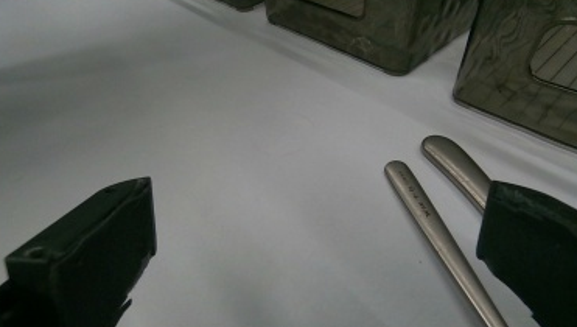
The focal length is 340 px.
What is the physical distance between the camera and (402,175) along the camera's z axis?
0.571 ft

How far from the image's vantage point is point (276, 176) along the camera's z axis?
185mm

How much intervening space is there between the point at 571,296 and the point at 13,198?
0.249 metres

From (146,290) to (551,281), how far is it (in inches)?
5.60

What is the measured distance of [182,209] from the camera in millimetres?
175

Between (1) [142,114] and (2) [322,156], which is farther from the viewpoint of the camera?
(1) [142,114]

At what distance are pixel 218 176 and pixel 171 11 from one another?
25.2 centimetres

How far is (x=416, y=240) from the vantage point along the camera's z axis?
0.152 metres

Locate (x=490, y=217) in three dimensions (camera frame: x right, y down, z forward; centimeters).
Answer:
(4.8, 1.3, 8.1)

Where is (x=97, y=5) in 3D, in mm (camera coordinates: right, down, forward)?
(-225, -186, 389)

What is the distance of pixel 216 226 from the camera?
0.544 ft

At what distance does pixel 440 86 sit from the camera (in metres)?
0.226

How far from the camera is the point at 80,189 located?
0.192 metres

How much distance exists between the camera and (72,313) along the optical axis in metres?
0.056

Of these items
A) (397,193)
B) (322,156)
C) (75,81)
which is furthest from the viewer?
(75,81)

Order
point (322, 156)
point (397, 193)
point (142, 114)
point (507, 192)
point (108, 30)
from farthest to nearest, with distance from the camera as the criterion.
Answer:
point (108, 30), point (142, 114), point (322, 156), point (397, 193), point (507, 192)

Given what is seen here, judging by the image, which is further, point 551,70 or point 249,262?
point 551,70

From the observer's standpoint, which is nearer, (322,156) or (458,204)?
(458,204)

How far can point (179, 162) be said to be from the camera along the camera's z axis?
0.199 metres

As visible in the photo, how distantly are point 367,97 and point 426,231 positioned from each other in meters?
0.104

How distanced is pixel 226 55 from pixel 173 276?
0.631ft

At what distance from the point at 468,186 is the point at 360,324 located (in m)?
0.086

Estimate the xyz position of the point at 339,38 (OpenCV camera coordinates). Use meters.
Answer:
(0.039, -0.095, 0.257)
